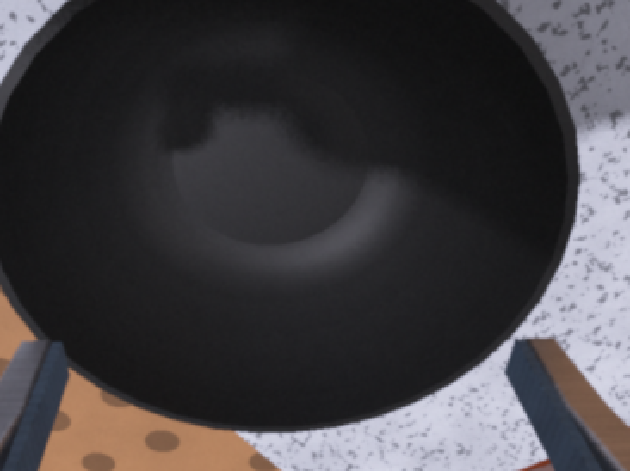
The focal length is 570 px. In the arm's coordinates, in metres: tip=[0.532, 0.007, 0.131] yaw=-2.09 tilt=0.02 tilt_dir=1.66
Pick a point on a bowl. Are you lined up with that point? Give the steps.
Bowl: pixel (277, 179)
Spot straight below the gripper: (275, 173)
Offset right in the picture ~ 0.001 m
Offset up in the picture ~ -0.002 m
Picture right, in the arm's axes = (cos(yaw), sin(yaw)) = (cos(-2.09), sin(-2.09)) = (-0.496, -0.868)
Picture up, in the arm's axes = (-sin(yaw), cos(yaw)) = (0.868, -0.496)
Move = offset right * picture right + offset up * picture up = 0.001 * (-0.496, -0.868) + (-0.002) * (0.868, -0.496) = (-0.002, 0.000) m
Target = tip + move = (0.532, 0.007) + (-0.002, 0.000) = (0.530, 0.007) m
Distance to move = sqrt((-0.002)**2 + 0.000**2) = 0.002 m
Lined up (within 0.02 m)? 0.002 < 0.02, so yes
